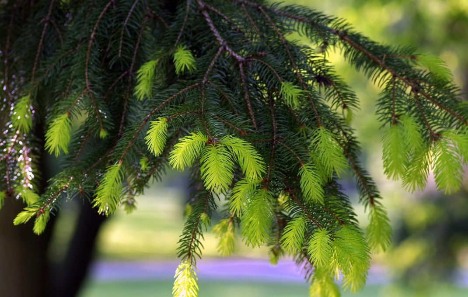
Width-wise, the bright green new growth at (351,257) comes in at 3.2 centimeters.
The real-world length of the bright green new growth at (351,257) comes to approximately 6.2 centimeters.
